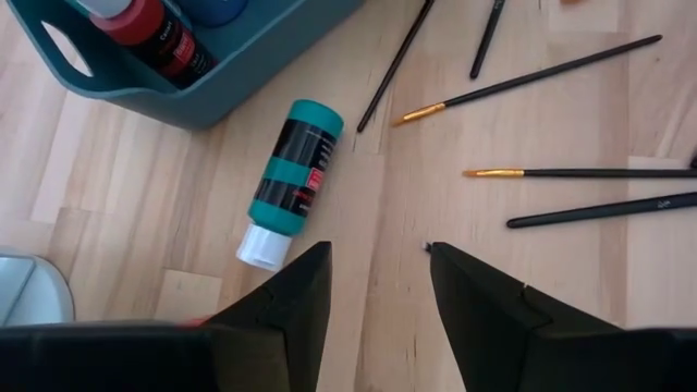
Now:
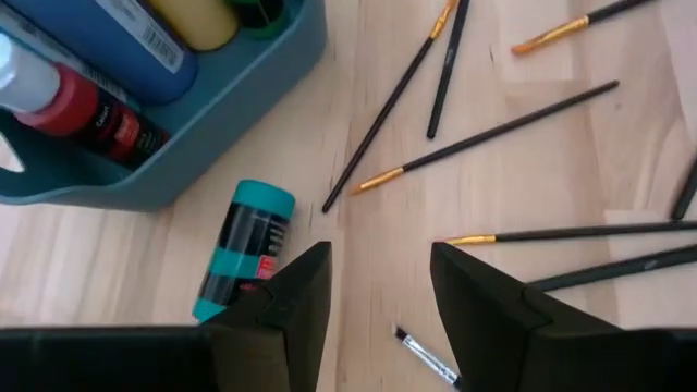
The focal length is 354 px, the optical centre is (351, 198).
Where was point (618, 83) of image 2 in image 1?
[660, 37]
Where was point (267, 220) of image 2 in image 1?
[318, 136]
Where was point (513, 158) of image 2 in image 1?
[549, 102]
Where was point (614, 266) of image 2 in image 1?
[630, 204]
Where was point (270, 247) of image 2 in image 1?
[320, 162]
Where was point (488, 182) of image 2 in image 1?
[523, 122]
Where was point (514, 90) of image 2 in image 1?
[557, 38]
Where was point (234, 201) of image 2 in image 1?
[290, 118]
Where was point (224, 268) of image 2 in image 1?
[279, 175]
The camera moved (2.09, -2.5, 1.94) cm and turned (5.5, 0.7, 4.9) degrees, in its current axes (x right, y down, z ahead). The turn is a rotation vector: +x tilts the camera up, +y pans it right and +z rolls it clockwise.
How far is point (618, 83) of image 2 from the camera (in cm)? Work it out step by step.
Same point in image 1: (660, 37)
Lens distortion: small
Without the rotation = (660, 37) rotated by (-5.5, -0.7, -4.9) degrees = (628, 54)
Parallax in y = 54 − 83 = -29 px
Pixels from centre = 54 − 198 = -144 px
Depth = (focal length × move down − pixels from centre × move ahead) / parallax = (354 × (-2.5) − (-144) × 1.94) / (-29) = (-885 − (-279.36)) / (-29) = -605.64 / (-29) = 20.9 cm
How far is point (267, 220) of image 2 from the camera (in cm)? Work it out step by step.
Same point in image 1: (318, 136)
Lens distortion: small
Without the rotation = (318, 136) rotated by (-5.5, -0.7, -4.9) degrees = (310, 174)
Parallax in y = 174 − 220 = -46 px
Pixels from centre = 174 − 198 = -24 px
Depth = (focal length × move down − pixels from centre × move ahead) / parallax = (354 × (-2.5) − (-24) × 1.94) / (-46) = (-885 − (-46.56)) / (-46) = -838.44 / (-46) = 18.2 cm
